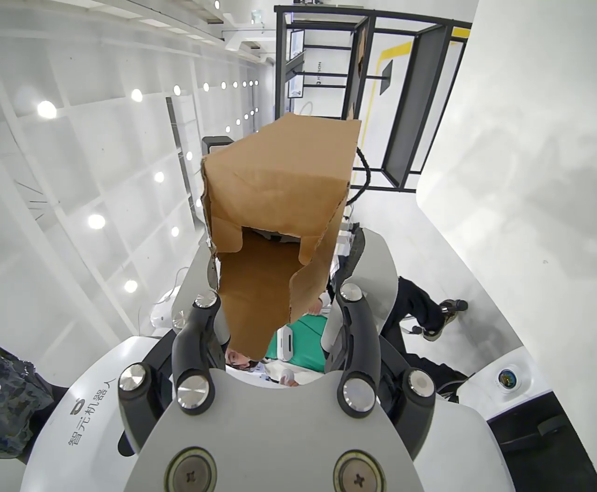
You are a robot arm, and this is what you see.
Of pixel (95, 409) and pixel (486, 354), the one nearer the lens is pixel (95, 409).
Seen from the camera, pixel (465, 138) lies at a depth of 0.352 meters.
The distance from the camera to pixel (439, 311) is 1.162 meters.
